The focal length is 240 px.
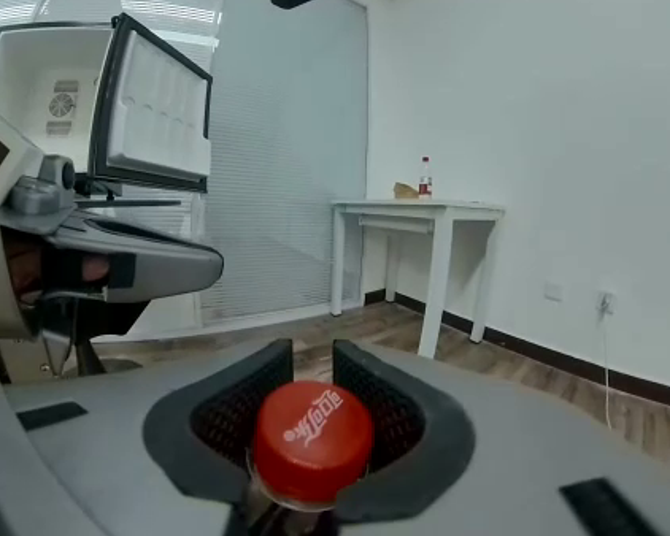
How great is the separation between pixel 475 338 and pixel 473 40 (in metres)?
1.702

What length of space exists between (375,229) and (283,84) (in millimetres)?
1126

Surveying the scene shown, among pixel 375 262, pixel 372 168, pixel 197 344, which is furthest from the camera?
pixel 375 262

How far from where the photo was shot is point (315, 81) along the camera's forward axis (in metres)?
1.177

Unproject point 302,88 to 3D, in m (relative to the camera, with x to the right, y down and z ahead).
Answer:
(-0.177, -1.051, 1.149)

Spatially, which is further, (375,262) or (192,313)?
(375,262)

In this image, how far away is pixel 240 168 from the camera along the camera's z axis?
3.647ft

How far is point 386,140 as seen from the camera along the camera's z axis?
1498 millimetres

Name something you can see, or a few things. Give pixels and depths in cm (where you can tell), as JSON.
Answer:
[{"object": "fridge", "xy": [146, 127], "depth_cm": 44.4}, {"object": "cap", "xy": [313, 432]}, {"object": "white table", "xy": [415, 216], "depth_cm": 93.4}]

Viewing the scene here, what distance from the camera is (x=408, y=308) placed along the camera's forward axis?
1741mm

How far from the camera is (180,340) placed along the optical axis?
3.617 ft

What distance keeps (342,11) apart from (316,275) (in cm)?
188.2

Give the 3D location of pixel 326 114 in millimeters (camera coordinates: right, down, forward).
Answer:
(-41, -934, 1277)

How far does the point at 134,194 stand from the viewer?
2.812 ft

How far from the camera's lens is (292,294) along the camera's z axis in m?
1.479

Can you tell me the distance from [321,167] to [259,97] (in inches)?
21.44

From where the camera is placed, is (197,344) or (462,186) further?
(462,186)

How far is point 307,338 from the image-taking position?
1.293m
